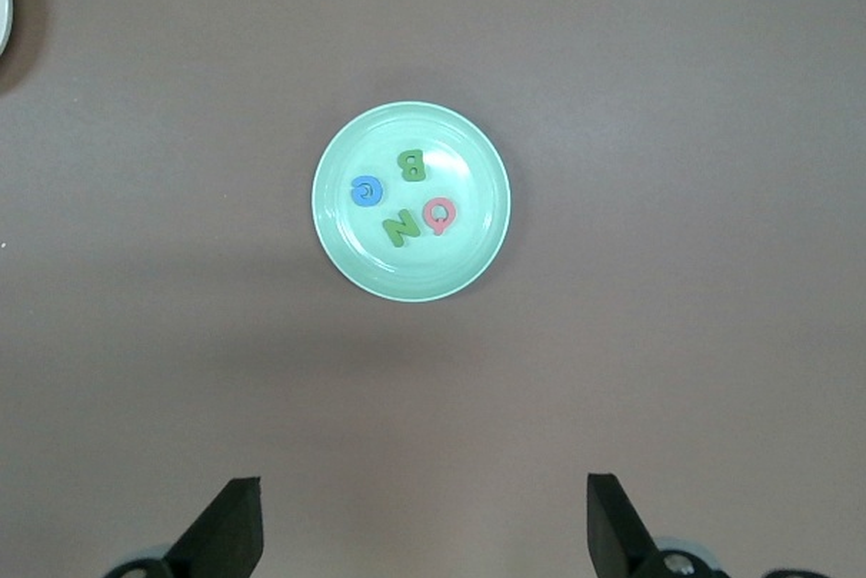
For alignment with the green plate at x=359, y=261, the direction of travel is left.
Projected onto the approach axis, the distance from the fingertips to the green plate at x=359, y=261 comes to 0.421 metres.
